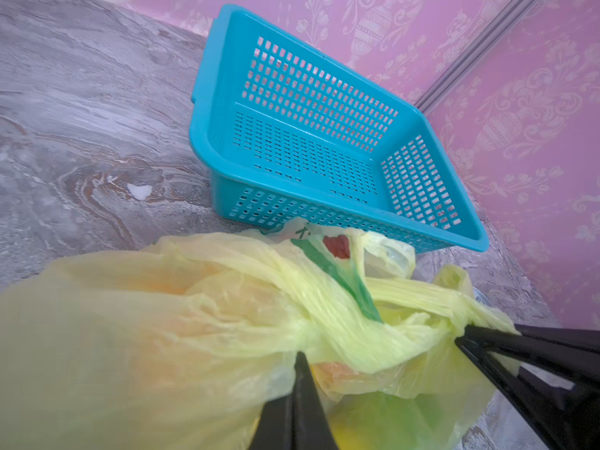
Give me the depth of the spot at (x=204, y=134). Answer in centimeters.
17.8 cm.
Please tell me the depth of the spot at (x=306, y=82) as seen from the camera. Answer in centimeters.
37.3 cm.
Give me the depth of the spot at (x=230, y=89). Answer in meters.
0.351 m.
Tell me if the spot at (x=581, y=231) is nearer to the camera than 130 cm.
Yes.
